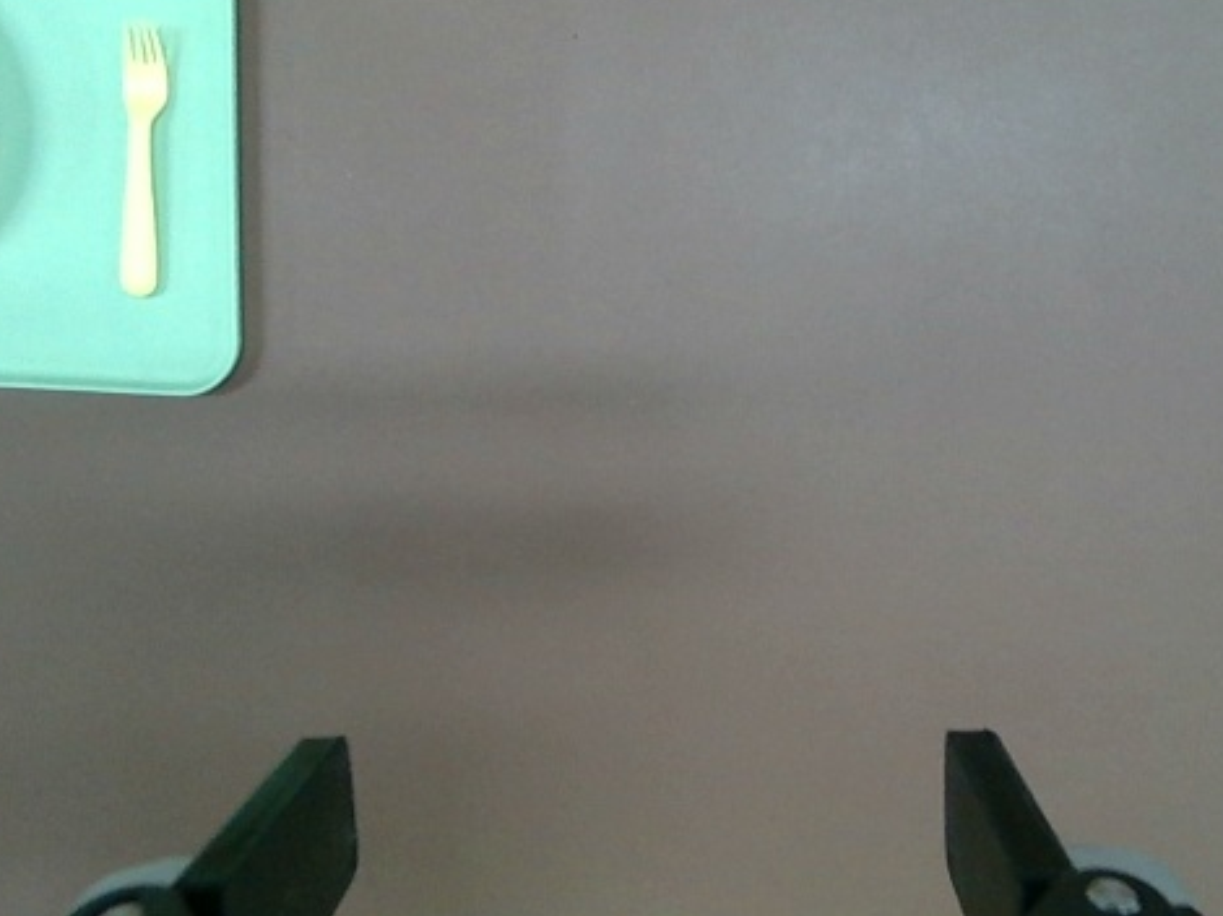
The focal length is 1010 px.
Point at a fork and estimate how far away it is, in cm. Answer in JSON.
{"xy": [141, 45], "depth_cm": 57.9}
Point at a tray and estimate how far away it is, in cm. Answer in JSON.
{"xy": [9, 297], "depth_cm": 60.5}
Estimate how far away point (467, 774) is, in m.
0.646
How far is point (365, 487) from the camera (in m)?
0.620
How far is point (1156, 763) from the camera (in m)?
0.635
